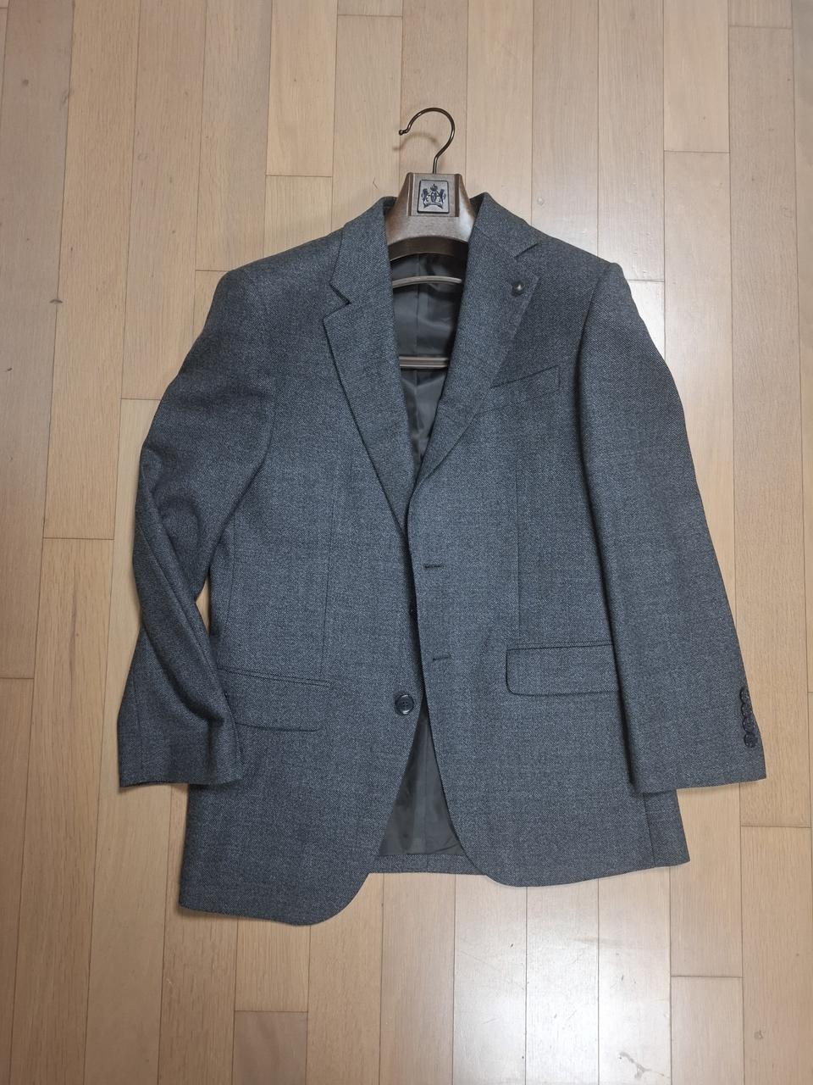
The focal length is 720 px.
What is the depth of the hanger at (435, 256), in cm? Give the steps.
Edges: (446, 110), (407, 371)
Actual size ≈ 28.1 cm
Size in the image = √((446 − 407)² + (371 − 110)²) = 264 px
Depth = focal length × actual size ÷ size in the image = 720 × 28.1 ÷ 264 = 76.6 cm
